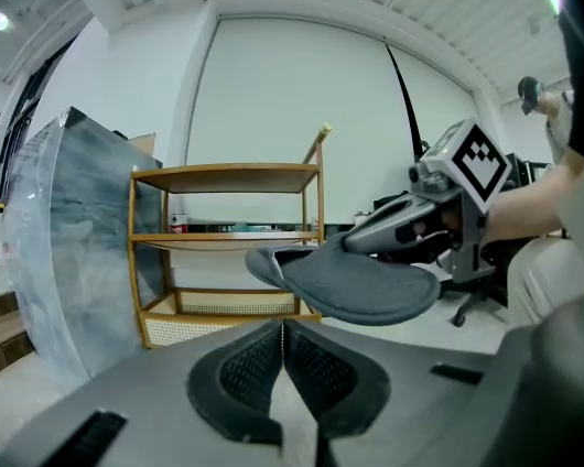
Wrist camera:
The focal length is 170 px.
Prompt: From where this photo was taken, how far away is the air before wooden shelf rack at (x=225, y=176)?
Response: Approx. 52.9 cm.

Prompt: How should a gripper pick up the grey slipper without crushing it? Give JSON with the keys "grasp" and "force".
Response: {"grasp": "pinch one edge of the opening with a finger on each side of the material", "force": "light to moderate"}

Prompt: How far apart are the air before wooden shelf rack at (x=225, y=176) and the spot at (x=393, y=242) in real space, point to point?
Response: Approx. 53.8 cm.

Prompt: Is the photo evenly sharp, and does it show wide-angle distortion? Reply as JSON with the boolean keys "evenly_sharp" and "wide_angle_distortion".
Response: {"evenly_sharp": false, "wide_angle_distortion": true}

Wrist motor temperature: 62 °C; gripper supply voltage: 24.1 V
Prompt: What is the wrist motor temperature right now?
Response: It's 62 °C.

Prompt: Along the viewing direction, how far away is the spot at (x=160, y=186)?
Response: Approx. 55.4 cm.

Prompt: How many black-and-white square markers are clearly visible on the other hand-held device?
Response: One black-and-white square marker is clearly visible on it.

